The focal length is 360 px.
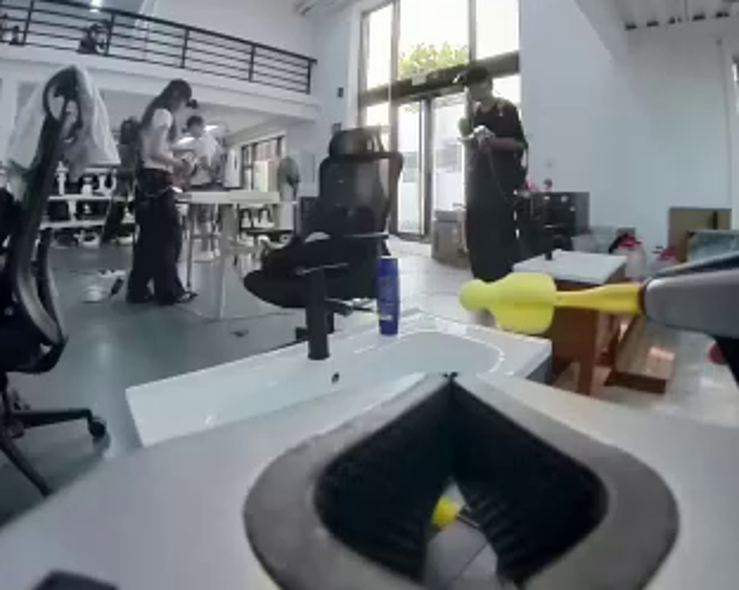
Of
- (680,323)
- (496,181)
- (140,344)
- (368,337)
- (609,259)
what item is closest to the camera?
(680,323)

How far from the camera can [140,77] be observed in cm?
434.5

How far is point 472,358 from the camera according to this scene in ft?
2.544

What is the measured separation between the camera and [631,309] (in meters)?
0.163

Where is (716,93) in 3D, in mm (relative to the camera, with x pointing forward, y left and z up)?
(1957, -3184, 1679)

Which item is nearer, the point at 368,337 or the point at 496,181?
the point at 368,337

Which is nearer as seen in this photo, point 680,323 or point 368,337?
point 680,323

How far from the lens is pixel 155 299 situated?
8.634 feet

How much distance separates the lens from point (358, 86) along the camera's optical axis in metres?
5.338

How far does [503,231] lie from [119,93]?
5643mm

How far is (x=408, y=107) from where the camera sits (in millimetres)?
4790

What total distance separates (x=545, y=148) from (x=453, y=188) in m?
1.546

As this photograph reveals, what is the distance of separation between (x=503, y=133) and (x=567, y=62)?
1934 millimetres

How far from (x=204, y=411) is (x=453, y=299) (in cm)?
260.5

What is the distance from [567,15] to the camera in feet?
8.777

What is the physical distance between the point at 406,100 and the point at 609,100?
3.003 metres

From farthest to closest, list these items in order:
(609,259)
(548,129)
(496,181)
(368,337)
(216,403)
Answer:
(548,129) > (496,181) > (609,259) > (368,337) > (216,403)

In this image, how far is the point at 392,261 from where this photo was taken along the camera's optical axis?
82.7cm

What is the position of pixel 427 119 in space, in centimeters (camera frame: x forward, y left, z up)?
(465.6, -78.6, 250.4)

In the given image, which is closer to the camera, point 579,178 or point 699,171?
point 699,171

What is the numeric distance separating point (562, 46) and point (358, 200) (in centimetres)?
323.5

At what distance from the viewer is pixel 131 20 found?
3.983 m

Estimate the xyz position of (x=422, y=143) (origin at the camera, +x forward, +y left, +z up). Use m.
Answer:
(4.762, -0.727, 2.161)
